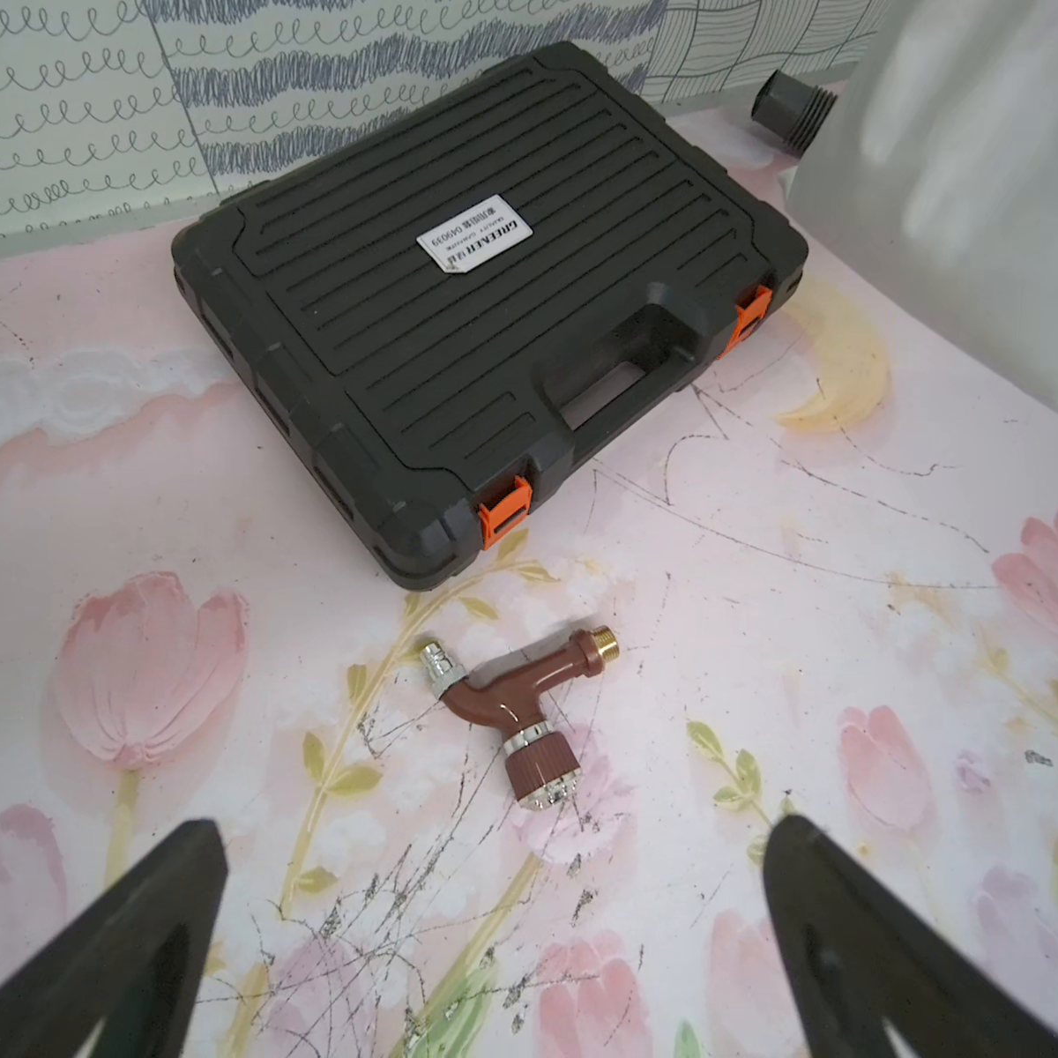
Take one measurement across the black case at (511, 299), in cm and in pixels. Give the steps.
Physical size: about 26.6 cm
Opposite edges: (380, 130), (616, 434)
Size in the image = sqrt((616 - 380)^2 + (434 - 130)^2) = 385 px
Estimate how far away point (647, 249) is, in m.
0.40
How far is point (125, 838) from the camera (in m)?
0.32
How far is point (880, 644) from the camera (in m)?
0.39
